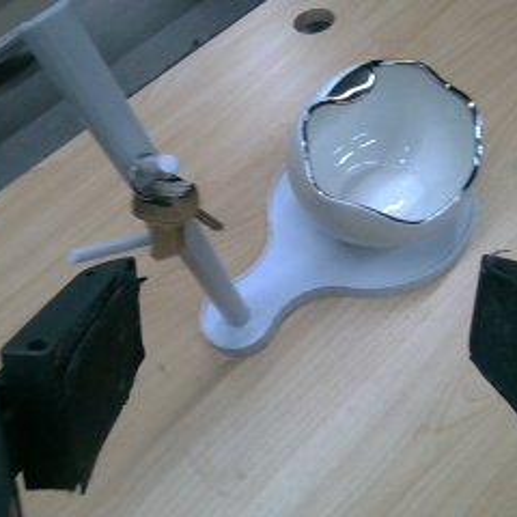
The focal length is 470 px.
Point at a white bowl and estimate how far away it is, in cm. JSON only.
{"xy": [384, 158], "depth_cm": 39.5}
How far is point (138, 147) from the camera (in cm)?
19.9
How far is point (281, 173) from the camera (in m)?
0.42
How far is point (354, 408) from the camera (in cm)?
31.9
